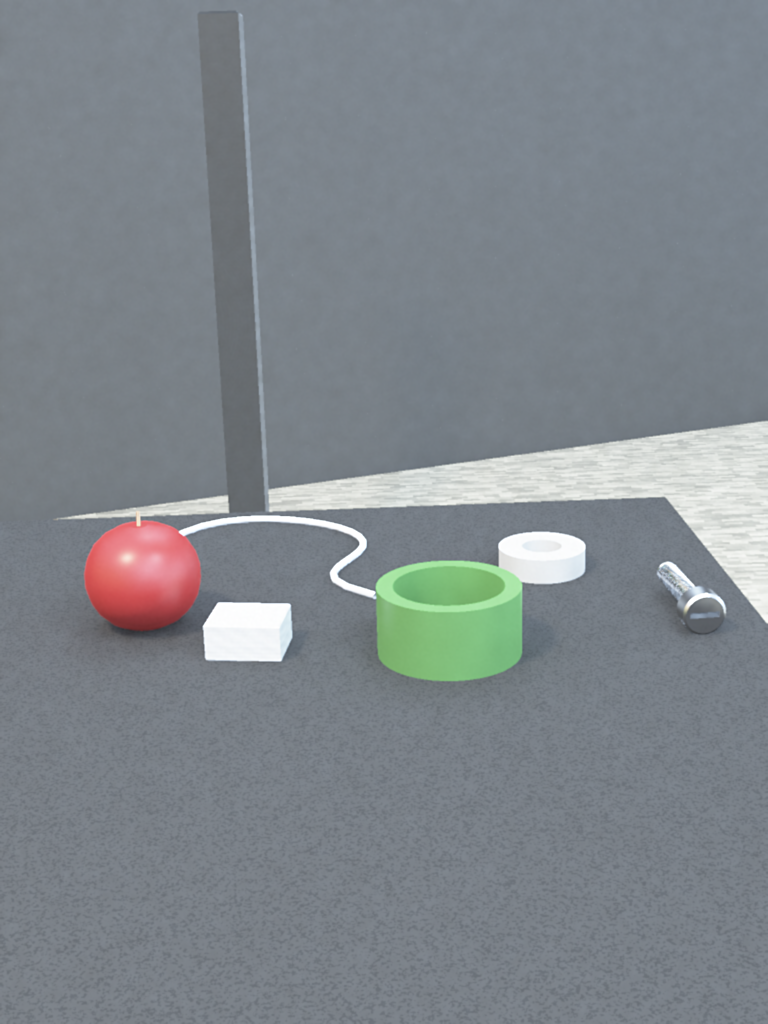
The block seen at column 248, row 632 is how far from the camera? A rough figure will do. Answer in a sentence. I'd estimate 935 mm.
How far is the bolt seen at column 693, row 601 to the block seen at column 248, row 632? A rough figure will do. Tell me briefly. Approximately 305 mm.
need distance point column 148, row 627 to point column 103, row 557
A rough figure will do. Answer in a sentence. It's about 59 mm.
Say whether the bolt seen at column 693, row 601 is located less than 1700 mm from the camera that shot this. Answer yes or no. Yes.
What's the depth of point column 230, row 271 in this frame? A rough figure will do. Tell me briefly. Roughly 2373 mm.
Depth reading at point column 185, row 609? A rough figure will do. Tell me briefly. Close to 990 mm.
What distance is point column 460, row 667 from the camera at? A rough figure will do. Answer in a sentence. Point column 460, row 667 sits about 900 mm away.
